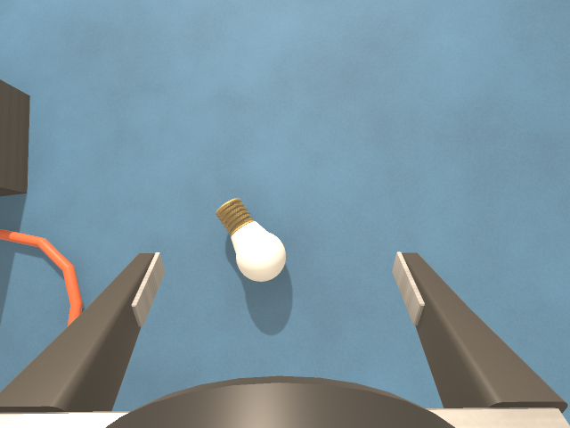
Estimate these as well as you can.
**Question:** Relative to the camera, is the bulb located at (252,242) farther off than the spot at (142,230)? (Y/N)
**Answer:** N

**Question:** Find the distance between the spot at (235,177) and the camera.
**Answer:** 6.0 in

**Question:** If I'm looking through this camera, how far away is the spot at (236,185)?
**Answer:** 6.0 in

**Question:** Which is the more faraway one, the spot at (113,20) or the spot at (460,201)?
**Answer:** the spot at (113,20)

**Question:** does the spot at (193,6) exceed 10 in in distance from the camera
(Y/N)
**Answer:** N

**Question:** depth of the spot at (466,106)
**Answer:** 5.6 in

